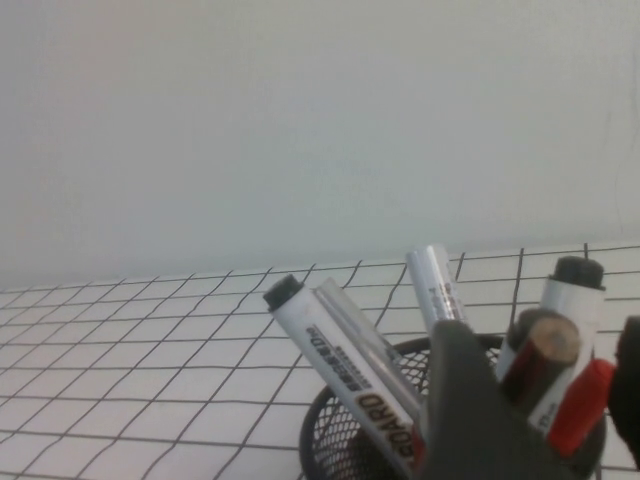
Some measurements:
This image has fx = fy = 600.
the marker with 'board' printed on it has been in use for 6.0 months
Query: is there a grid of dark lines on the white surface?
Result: yes, dark lines cross the white surface in a grid.
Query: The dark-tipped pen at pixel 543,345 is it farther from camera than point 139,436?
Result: No
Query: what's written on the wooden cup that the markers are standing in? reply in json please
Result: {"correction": "the cup isn't wooden, it's a black mesh one", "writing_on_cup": null}
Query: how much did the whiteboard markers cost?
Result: i can't tell the price of the markers from a photo.
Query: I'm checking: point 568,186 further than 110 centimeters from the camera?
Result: No
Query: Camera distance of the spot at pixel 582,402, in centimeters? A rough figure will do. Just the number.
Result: 14
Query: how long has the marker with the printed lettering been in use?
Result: 6.0 months
